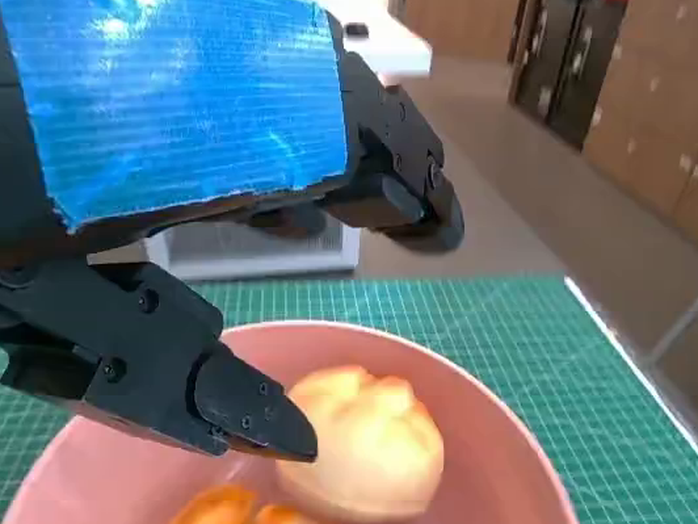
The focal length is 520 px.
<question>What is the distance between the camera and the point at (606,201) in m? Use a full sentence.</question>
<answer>From where the picture was taken, the point at (606,201) is about 2.09 m away.</answer>
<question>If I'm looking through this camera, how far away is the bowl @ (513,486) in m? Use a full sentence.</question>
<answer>The estimated depth of the bowl @ (513,486) from the camera is 0.21 m.</answer>
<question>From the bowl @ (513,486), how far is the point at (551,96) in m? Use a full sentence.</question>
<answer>distance from the bowl @ (513,486) to the point at (551,96) is roughly 2.92 m</answer>
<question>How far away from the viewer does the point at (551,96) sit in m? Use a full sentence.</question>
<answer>The distance between the camera and the point at (551,96) comes out to 2.76 m.</answer>
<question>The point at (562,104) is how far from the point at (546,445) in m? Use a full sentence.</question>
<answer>Going straight from the point at (546,445) to the point at (562,104) covers 2.72 m.</answer>
